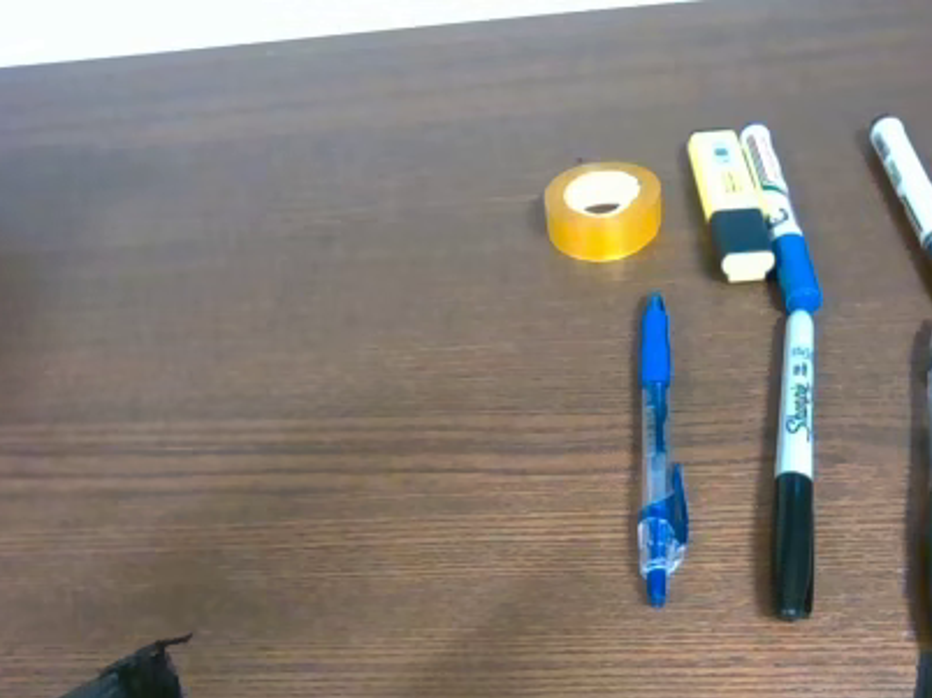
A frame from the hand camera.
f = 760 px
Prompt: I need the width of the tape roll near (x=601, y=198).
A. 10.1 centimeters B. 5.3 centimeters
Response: B

